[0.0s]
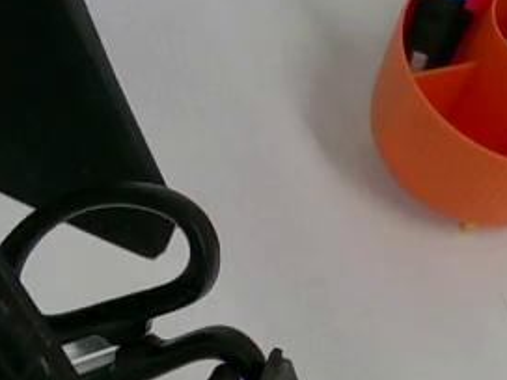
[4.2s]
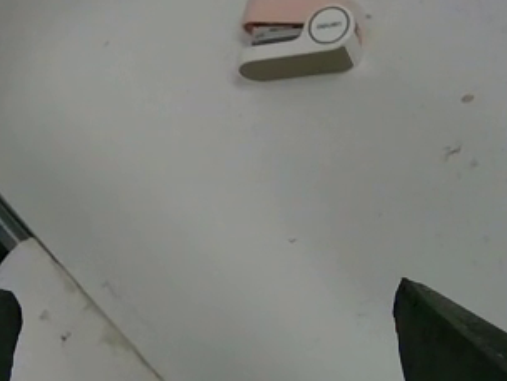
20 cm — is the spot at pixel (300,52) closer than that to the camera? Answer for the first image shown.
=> no
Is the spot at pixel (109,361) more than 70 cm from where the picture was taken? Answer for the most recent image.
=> no
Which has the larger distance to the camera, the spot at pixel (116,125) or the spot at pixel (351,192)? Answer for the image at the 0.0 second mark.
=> Of the spot at pixel (116,125) and the spot at pixel (351,192), the one with the larger depth is the spot at pixel (351,192).
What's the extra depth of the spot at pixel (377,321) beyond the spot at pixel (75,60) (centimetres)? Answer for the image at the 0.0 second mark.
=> The depth of the spot at pixel (377,321) exceeds that of the spot at pixel (75,60) by 26.3 cm.
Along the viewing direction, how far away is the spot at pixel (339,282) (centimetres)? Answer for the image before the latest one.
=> The range from the camera to the spot at pixel (339,282) is 43.7 cm.
